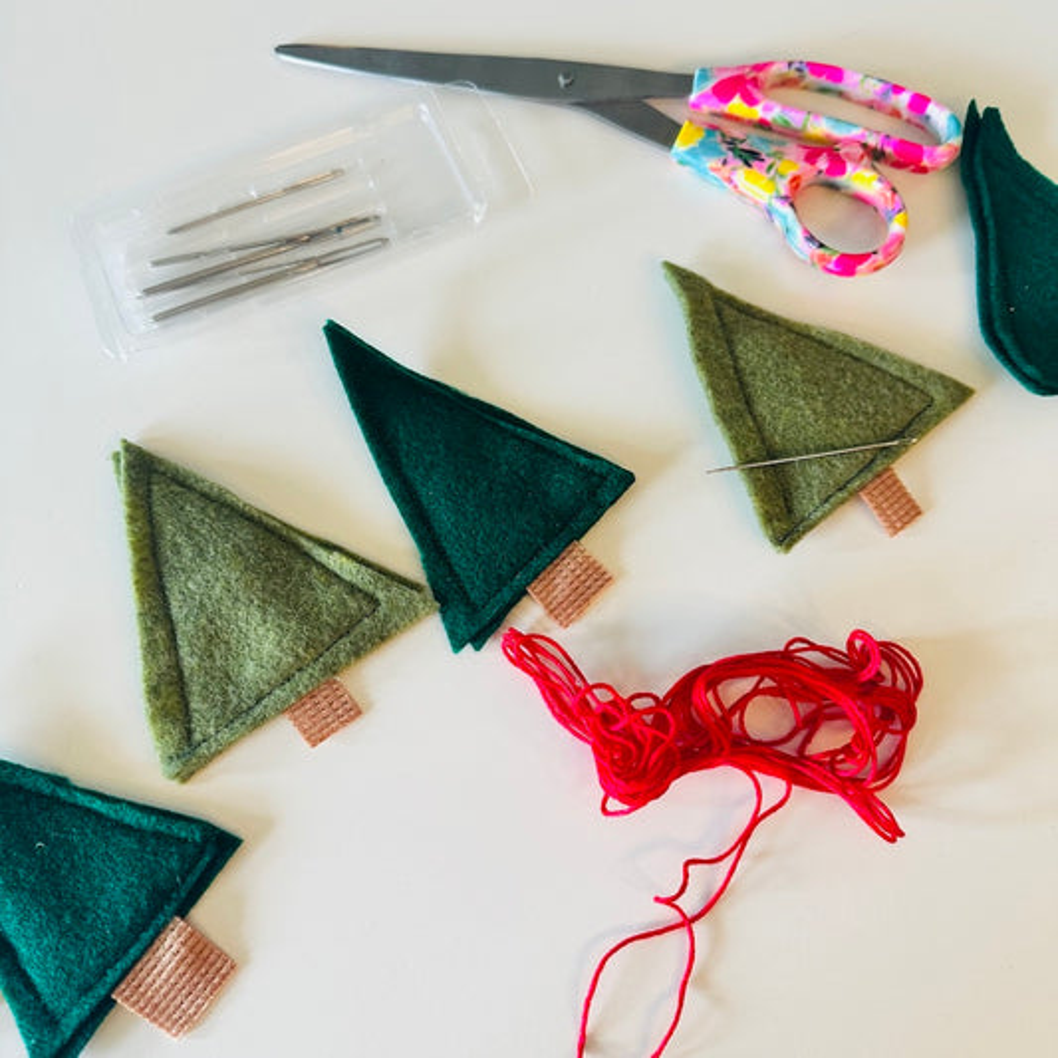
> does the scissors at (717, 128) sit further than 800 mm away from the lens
no
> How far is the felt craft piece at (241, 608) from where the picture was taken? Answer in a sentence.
The distance between the lens and the felt craft piece at (241, 608) is 43.8 cm.
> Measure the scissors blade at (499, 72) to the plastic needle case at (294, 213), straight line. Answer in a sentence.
The distance separating the scissors blade at (499, 72) and the plastic needle case at (294, 213) is roughly 7.3 cm.
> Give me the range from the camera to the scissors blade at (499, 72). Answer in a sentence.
The estimated depth of the scissors blade at (499, 72) from the camera is 45.9 cm.
